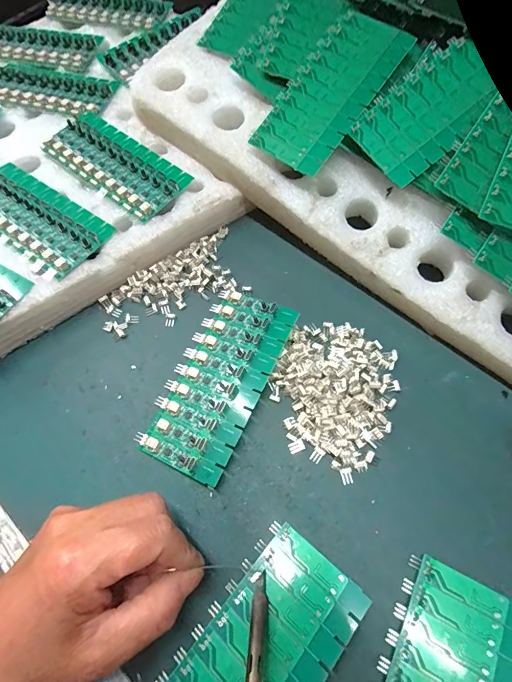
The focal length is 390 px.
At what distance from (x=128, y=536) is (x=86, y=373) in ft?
0.482

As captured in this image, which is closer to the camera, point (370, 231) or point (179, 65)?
point (370, 231)

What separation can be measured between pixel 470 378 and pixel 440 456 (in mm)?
67

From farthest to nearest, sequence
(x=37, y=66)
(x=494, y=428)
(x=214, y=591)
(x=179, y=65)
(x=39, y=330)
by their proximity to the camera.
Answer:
1. (x=37, y=66)
2. (x=179, y=65)
3. (x=39, y=330)
4. (x=494, y=428)
5. (x=214, y=591)

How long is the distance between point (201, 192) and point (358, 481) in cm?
26.3

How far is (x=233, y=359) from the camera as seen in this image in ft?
0.944

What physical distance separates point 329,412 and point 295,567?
99mm

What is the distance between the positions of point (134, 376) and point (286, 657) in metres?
0.201

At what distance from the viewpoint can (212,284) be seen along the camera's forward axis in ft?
1.078

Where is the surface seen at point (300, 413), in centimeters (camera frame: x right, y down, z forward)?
(3.2, 5.2, 27.8)

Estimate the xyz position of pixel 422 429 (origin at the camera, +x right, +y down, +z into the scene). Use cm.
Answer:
(11.8, 6.3, 27.6)

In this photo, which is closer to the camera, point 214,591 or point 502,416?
point 214,591

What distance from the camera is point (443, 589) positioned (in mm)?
226

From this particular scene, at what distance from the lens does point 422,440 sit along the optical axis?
10.74 inches

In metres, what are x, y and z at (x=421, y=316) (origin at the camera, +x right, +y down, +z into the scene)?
(0.126, -0.019, 0.296)

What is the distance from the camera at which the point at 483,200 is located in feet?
0.866

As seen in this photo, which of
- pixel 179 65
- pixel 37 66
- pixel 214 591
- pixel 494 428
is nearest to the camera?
pixel 214 591

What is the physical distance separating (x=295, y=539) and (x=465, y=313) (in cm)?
19.4

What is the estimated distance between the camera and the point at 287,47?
0.321m

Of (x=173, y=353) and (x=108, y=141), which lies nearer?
(x=173, y=353)

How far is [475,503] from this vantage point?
0.836ft

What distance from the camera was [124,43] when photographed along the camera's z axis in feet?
1.389

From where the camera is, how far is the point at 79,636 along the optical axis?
17.7 centimetres
